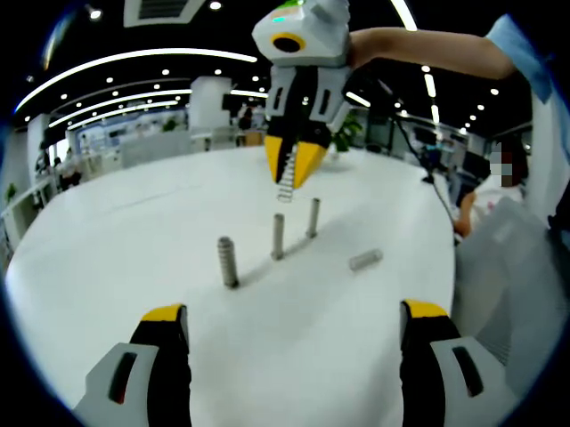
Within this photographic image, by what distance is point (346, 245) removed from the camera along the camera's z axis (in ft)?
0.88

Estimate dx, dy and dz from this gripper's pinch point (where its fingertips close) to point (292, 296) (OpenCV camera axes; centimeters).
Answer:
(-0.2, 2.1, 6.4)

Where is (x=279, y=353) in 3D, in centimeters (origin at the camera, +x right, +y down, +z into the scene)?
(-0.9, 10.8, 12.2)

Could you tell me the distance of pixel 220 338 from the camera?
0.13 metres

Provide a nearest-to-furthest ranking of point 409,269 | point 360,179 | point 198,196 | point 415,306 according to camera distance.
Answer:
1. point 415,306
2. point 409,269
3. point 198,196
4. point 360,179

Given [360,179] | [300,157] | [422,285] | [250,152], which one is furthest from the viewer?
[250,152]

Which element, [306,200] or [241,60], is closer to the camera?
[306,200]

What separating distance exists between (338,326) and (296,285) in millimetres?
65

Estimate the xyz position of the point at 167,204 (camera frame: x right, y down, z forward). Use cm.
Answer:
(-26.4, -3.0, 34.6)

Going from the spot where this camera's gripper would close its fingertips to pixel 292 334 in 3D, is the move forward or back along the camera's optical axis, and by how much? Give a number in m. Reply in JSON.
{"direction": "forward", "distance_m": 0.024}

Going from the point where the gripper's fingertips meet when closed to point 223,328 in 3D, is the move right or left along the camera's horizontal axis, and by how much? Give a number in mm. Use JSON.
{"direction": "left", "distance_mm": 62}

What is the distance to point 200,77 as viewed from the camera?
11.115 ft

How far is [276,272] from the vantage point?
0.684 ft

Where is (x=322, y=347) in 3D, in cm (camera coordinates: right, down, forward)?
(2.7, 10.8, 12.9)

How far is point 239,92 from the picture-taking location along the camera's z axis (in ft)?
14.86

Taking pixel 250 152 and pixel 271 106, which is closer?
pixel 271 106

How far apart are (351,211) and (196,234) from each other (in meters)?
0.29

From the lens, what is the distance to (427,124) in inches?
152.72

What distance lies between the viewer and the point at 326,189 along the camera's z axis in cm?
48.5

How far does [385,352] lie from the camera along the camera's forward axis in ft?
0.39

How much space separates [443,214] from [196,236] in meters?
0.61

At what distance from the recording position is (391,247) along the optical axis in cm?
26.5

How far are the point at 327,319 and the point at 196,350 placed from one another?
0.12 meters

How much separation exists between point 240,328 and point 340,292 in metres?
0.11

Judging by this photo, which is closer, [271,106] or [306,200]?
[271,106]

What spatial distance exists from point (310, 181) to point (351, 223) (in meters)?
0.25

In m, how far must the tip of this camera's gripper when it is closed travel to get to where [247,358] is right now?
0.06
